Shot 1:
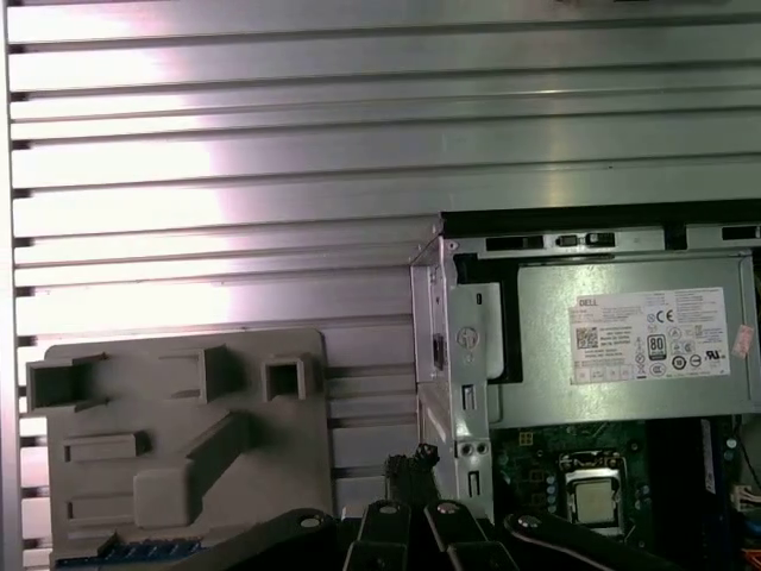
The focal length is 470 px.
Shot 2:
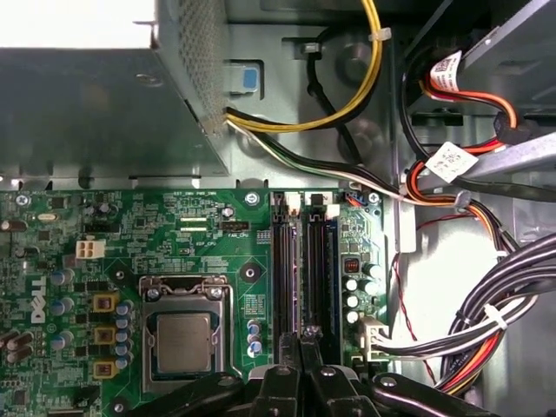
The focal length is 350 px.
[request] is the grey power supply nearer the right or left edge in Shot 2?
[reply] left
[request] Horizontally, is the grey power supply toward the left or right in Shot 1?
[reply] right
